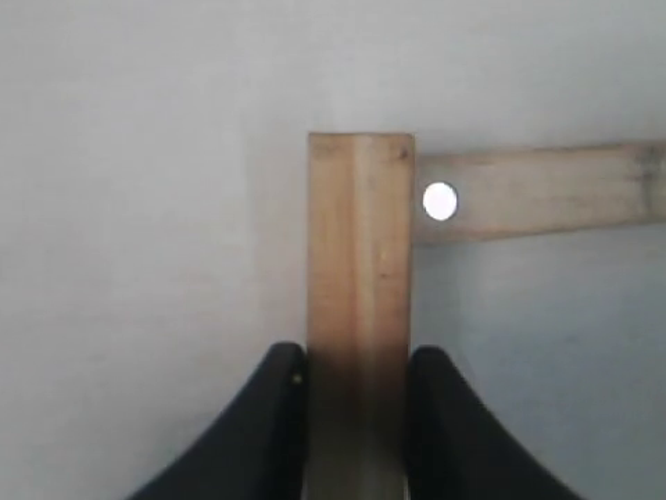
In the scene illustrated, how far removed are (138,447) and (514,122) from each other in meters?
0.105

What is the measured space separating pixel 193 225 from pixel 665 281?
0.365ft

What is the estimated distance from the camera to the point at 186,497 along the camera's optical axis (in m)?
0.074

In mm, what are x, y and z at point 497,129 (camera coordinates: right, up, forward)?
(37, 27, 152)

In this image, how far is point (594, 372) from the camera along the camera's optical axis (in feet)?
0.527

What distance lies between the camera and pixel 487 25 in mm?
150

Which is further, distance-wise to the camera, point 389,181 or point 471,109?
point 471,109

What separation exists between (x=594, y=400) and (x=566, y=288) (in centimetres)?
2.7

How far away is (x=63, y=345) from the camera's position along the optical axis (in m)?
0.135

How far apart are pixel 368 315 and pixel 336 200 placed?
0.020 meters

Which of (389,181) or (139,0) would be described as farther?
(139,0)

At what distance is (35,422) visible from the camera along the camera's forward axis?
0.442ft

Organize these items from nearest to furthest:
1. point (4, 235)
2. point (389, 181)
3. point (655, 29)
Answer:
point (389, 181) < point (4, 235) < point (655, 29)

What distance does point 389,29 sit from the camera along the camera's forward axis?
0.146m

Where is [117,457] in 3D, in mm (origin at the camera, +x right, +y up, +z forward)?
(-42, -40, 139)

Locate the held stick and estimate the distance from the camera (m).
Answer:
[358, 271], 0.112 m

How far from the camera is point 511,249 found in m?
0.155

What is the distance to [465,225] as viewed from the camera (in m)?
0.132
